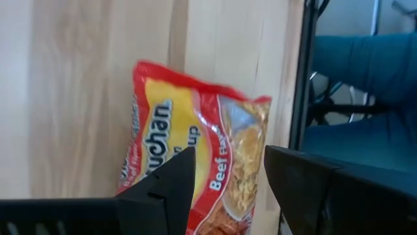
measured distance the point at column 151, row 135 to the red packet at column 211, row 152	45 millimetres
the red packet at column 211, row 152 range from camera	155 millimetres
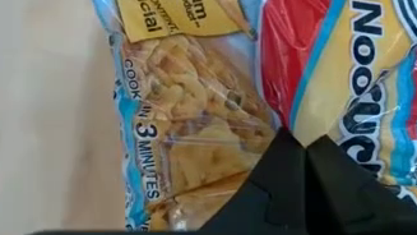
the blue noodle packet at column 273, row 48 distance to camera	106 millimetres
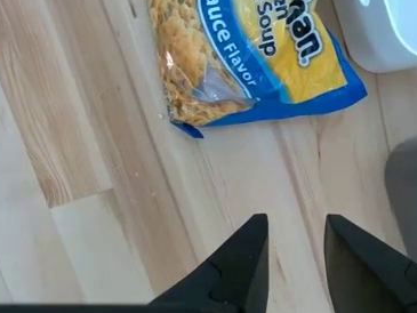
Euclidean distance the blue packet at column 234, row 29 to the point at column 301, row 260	157 millimetres
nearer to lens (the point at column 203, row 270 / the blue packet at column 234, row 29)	The point at column 203, row 270
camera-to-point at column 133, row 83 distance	250 millimetres
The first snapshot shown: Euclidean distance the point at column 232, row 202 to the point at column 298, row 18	208 millimetres
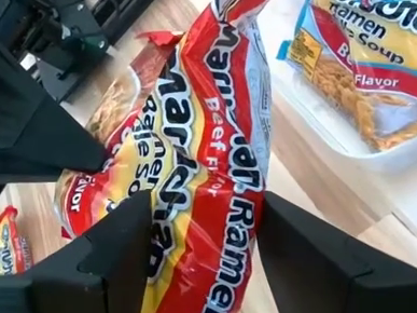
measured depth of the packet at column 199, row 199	94 millimetres
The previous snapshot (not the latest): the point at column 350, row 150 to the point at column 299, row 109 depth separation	39 millimetres
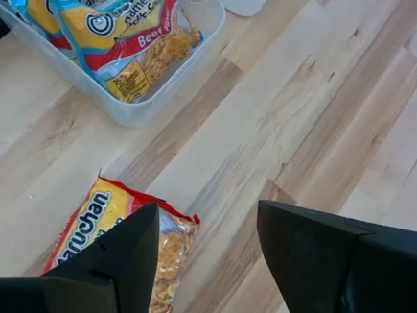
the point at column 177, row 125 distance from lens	334 millimetres
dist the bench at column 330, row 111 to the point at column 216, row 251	211 millimetres
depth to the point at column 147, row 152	318 millimetres
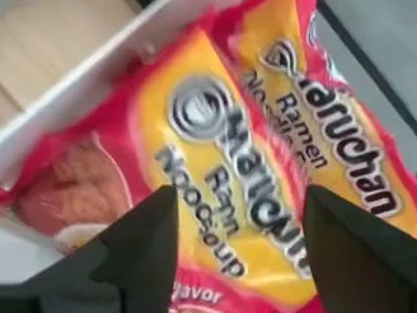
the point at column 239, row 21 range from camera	163 millimetres
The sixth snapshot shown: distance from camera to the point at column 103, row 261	65 millimetres
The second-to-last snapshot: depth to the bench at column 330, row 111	380 millimetres
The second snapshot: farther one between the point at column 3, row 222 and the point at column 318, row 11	The point at column 3, row 222
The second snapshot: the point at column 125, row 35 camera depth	115 millimetres
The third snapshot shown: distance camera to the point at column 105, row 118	252 millimetres
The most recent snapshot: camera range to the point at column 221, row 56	153 millimetres
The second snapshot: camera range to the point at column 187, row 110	115 millimetres
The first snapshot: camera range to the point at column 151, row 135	147 millimetres
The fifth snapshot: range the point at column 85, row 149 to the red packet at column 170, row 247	132 millimetres
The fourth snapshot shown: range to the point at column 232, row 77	100 millimetres
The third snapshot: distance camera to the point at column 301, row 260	249 millimetres
